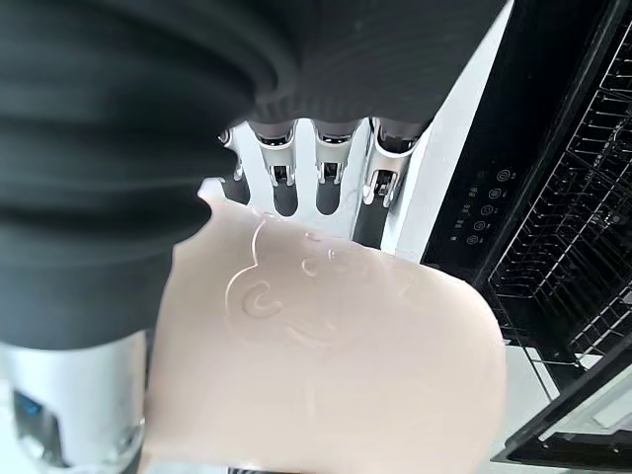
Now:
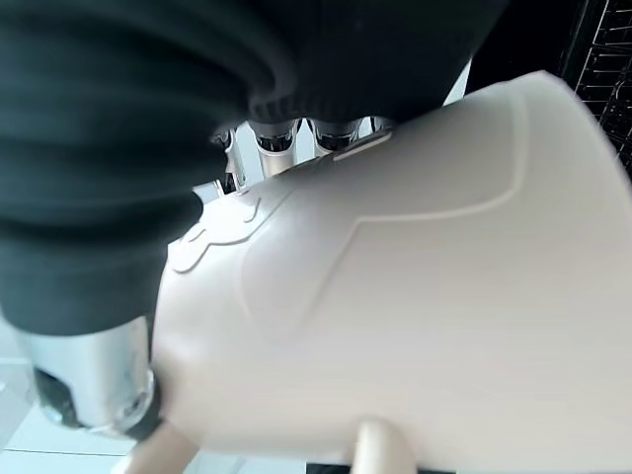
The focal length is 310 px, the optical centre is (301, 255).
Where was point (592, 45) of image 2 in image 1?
[598, 88]
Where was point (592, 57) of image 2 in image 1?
[597, 99]
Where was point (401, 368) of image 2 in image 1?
[386, 339]
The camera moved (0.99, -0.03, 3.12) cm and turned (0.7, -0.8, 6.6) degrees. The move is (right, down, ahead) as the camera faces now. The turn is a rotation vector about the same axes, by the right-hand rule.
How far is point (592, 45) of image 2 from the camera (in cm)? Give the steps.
In image 1: (598, 88)
Lens distortion: too large to triangulate
Depth ≈ 34.6 cm
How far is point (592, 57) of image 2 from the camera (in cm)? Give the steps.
In image 1: (597, 99)
Lens distortion: too large to triangulate
Depth ≈ 35.5 cm
